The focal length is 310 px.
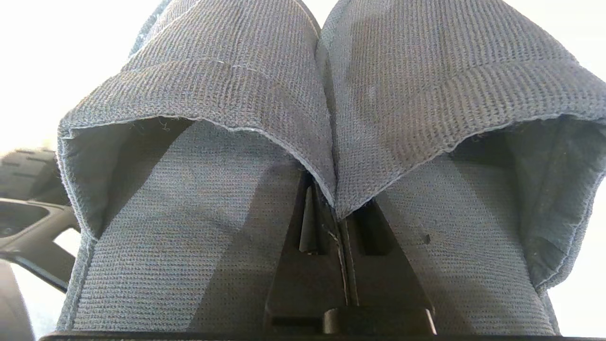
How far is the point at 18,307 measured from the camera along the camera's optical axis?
0.244 meters

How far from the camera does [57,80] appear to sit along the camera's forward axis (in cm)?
41.9

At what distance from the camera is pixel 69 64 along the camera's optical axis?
41.3 cm

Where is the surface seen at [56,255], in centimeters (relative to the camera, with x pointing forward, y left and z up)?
(25.0, 20.3, -6.8)

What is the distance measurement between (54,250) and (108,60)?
0.274 metres

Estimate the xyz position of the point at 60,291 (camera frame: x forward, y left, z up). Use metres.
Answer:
(0.239, 0.190, -0.093)

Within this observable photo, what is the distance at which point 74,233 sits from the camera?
278mm

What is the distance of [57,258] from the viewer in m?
0.249

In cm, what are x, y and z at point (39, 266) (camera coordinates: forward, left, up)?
(23.5, 20.3, -7.3)

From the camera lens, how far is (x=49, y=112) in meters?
0.435

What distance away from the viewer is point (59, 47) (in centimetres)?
40.5

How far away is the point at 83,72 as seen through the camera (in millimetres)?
416

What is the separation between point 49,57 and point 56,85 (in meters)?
0.036

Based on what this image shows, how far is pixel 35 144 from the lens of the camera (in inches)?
17.76

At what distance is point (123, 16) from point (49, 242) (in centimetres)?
29.5
